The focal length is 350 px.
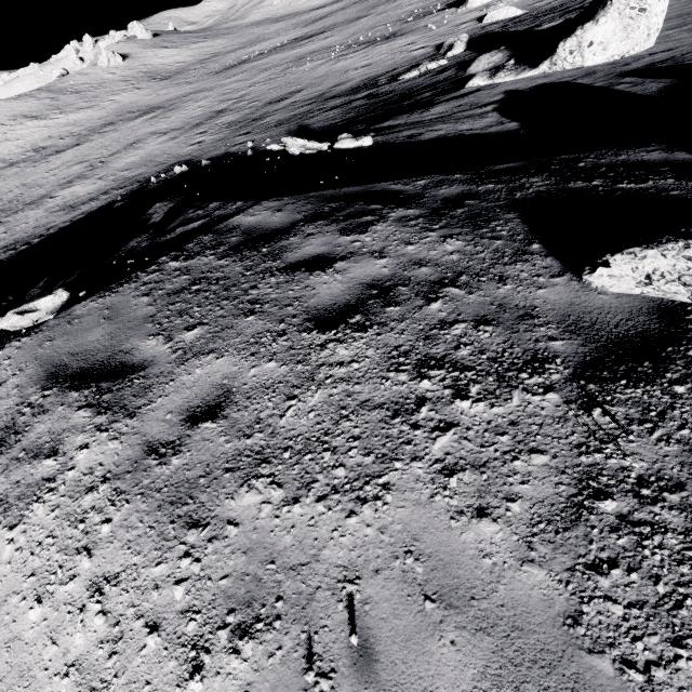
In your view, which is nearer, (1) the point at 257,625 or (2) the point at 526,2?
(1) the point at 257,625

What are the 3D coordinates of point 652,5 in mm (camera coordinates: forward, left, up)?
(11289, -10001, 11095)

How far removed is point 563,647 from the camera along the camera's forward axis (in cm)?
149

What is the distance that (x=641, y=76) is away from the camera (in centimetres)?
1012

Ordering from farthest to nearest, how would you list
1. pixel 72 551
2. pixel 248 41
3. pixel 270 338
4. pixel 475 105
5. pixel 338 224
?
pixel 248 41 > pixel 475 105 > pixel 338 224 > pixel 270 338 > pixel 72 551

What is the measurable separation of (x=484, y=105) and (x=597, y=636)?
600 inches

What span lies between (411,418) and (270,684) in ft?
4.99

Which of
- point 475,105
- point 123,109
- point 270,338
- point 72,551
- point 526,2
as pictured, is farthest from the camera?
point 123,109

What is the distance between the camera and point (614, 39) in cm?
1184

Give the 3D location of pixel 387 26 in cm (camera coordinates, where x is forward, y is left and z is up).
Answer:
(3966, -477, 3662)

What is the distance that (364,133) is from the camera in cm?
1368

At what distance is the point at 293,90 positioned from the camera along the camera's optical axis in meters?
30.6

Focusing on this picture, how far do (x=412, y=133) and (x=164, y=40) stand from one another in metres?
95.9

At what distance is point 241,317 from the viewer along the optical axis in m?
3.45

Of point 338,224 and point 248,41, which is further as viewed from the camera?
point 248,41

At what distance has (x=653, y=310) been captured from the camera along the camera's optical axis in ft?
8.49

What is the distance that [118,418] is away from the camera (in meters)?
2.83

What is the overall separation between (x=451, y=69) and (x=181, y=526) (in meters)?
25.2

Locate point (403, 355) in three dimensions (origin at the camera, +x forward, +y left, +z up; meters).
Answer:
(2.73, -0.46, -0.07)

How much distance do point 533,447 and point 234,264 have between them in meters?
3.70

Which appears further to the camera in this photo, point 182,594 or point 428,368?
point 428,368

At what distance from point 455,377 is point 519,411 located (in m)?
0.46

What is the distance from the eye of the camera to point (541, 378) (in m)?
2.37
